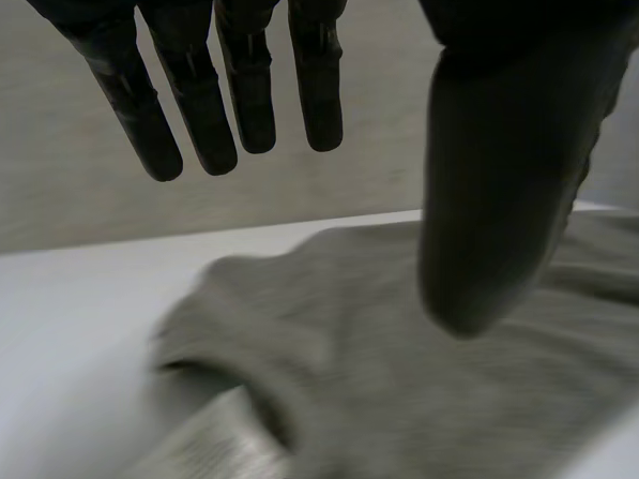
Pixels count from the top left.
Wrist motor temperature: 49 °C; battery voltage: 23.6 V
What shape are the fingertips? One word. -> Rounded
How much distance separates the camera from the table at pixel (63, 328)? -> approx. 0.386 metres
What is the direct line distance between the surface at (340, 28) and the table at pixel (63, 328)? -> approx. 0.590 metres
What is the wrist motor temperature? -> The wrist motor temperature is 49 °C.
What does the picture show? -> A black robotic hand reaches over a blurry grey cloth lying on a white surface, with a plain wall or panel behind.
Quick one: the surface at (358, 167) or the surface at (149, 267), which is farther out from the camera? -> the surface at (358, 167)
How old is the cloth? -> I can't tell the cloth's age from a photo.
